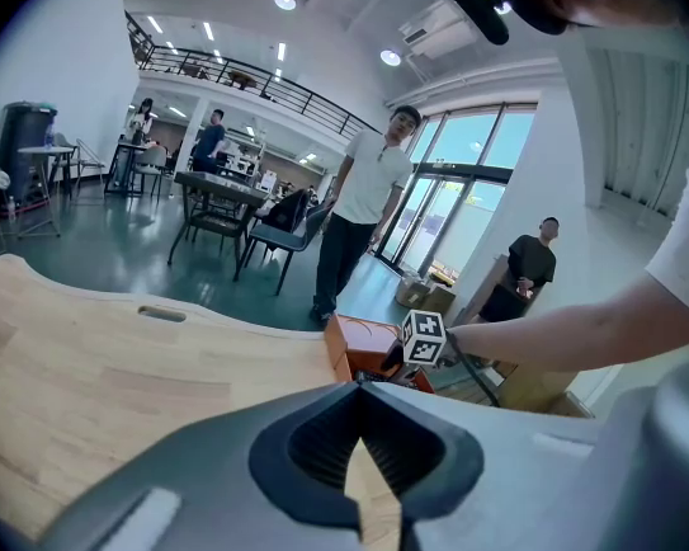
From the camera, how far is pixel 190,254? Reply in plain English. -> Measured from the camera, pixel 190,254 is 4.5 feet away.
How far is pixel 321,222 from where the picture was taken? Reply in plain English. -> Pixel 321,222 has a depth from the camera of 4.2 feet.
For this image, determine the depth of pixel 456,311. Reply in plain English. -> The camera is separated from pixel 456,311 by 7.9 feet.
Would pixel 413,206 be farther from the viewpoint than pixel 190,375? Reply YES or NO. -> YES
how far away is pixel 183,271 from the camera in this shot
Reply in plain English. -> The camera is separated from pixel 183,271 by 3.8 feet.
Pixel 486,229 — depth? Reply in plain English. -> The distance from the camera to pixel 486,229 is 7.4 feet.
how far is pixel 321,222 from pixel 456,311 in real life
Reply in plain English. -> Measured point to point, pixel 456,311 and pixel 321,222 are 7.3 feet apart.
